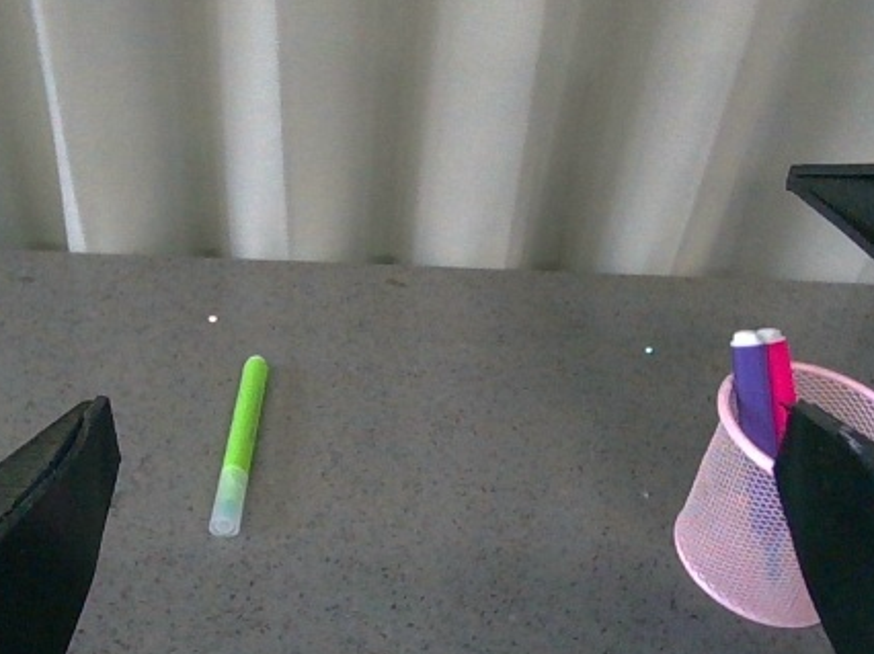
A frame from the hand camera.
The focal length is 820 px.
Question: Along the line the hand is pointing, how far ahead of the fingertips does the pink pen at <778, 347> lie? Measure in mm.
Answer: 220 mm

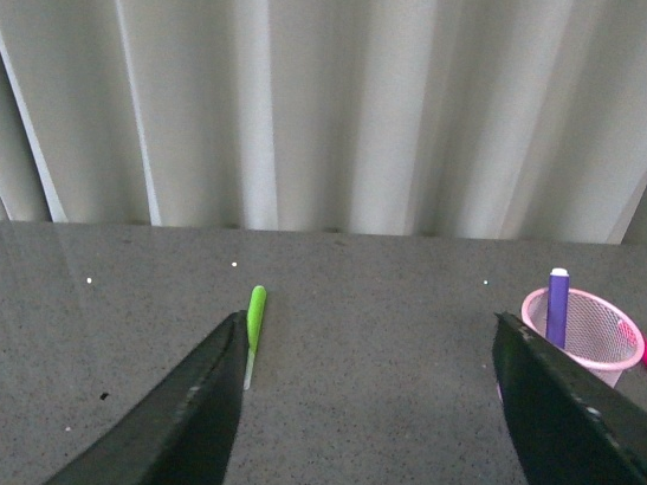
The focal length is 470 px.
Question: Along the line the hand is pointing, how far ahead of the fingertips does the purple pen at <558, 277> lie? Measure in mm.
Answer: 253 mm

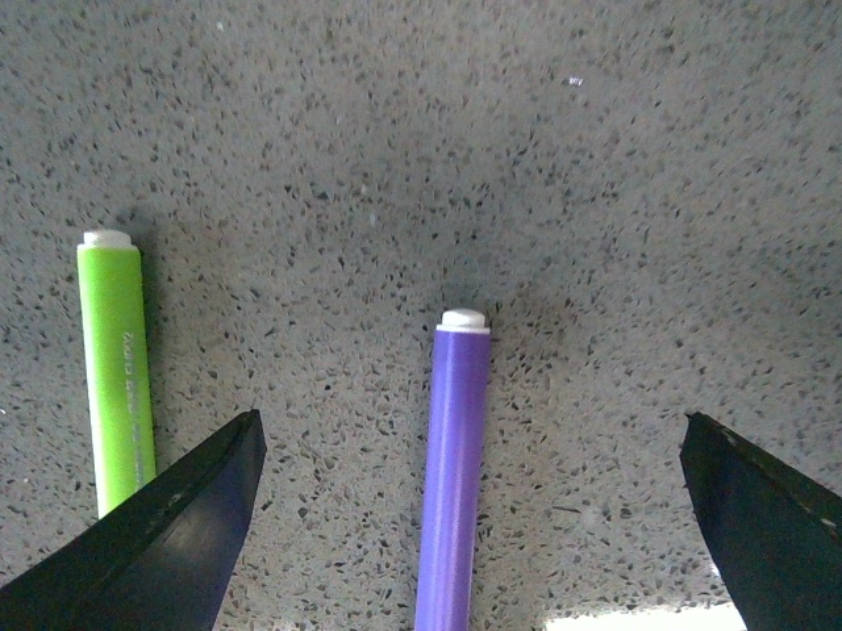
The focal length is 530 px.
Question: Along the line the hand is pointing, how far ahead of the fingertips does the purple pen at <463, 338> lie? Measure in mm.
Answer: 42 mm

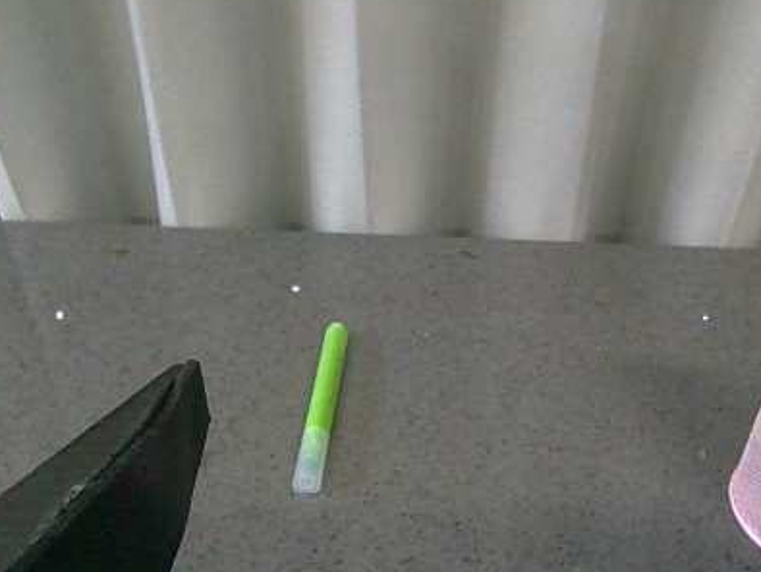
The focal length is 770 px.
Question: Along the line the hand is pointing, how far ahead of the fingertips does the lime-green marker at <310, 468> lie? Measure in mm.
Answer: 233 mm

